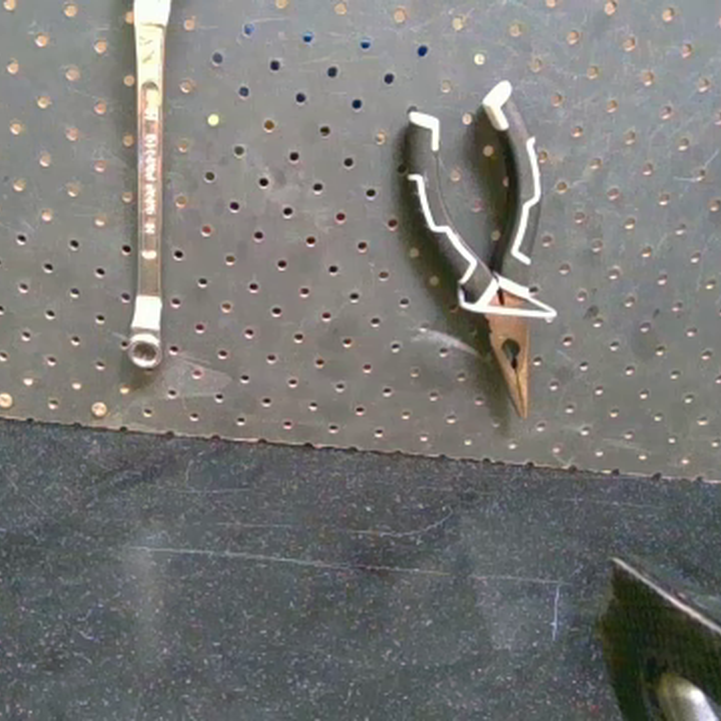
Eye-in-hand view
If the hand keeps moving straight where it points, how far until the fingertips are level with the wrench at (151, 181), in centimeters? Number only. 23
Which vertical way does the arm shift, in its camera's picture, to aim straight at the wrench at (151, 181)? up
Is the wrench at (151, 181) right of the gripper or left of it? left
